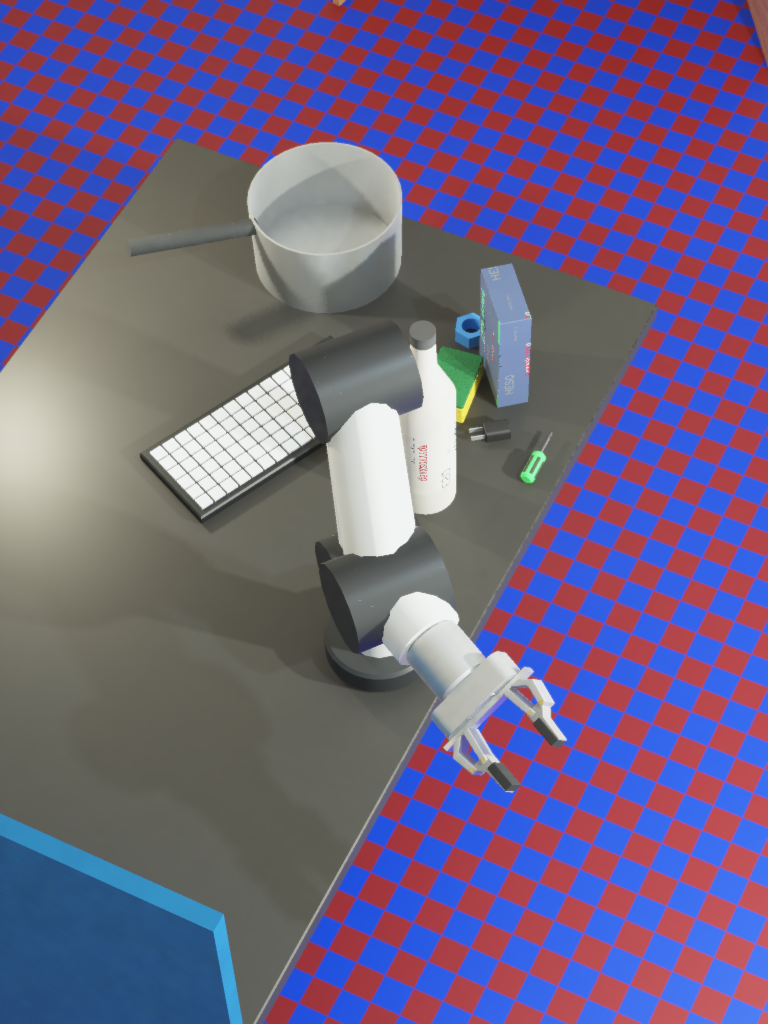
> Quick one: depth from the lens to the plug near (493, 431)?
About 2.92 meters.
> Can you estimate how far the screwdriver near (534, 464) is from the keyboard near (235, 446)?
About 0.37 meters.
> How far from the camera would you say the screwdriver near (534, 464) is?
About 2.88 meters.
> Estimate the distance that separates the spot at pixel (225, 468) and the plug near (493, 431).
About 0.34 meters.
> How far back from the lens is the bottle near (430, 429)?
About 2.73 meters.
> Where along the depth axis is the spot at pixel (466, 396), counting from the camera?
About 2.93 meters.
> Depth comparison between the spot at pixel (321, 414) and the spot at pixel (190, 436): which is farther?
The spot at pixel (190, 436).
